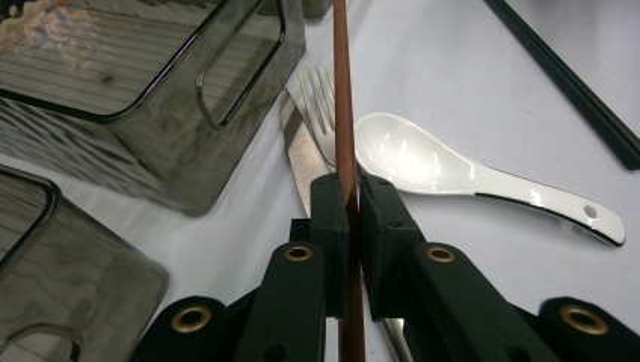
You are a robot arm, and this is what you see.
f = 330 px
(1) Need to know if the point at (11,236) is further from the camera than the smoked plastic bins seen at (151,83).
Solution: yes
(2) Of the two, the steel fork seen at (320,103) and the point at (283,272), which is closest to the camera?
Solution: the point at (283,272)
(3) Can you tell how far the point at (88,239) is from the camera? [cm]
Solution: about 10.5cm
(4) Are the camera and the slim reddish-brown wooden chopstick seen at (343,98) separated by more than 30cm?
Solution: no
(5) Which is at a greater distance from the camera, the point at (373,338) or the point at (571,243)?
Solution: the point at (571,243)
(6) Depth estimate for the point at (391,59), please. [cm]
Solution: about 23.0cm
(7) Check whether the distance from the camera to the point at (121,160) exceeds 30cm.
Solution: no
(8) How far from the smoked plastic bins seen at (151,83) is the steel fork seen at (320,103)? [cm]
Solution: about 11.4cm
